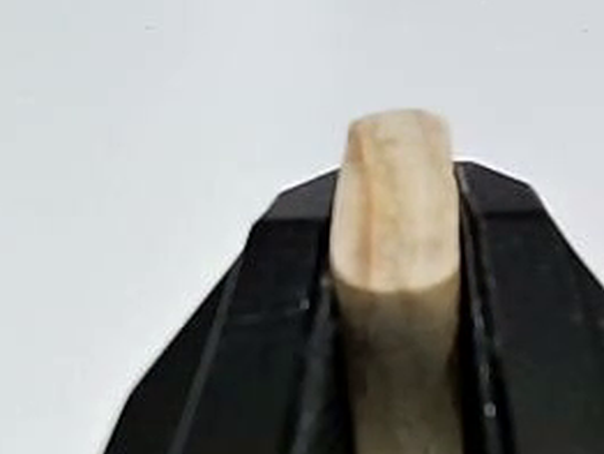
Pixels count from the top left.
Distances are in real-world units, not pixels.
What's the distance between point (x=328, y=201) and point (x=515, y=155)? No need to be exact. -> I get 21 cm.
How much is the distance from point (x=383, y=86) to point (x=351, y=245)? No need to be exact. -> Roughly 23 cm in a straight line.
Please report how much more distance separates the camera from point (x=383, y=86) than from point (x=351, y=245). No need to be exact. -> Depth difference is 22 cm.
